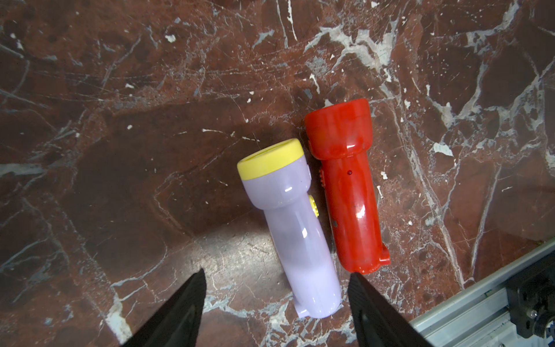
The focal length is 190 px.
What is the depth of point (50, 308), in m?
0.129
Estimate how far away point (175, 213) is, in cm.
14.4
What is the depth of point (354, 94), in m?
0.172
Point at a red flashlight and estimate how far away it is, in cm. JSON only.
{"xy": [340, 124], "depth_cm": 12.3}
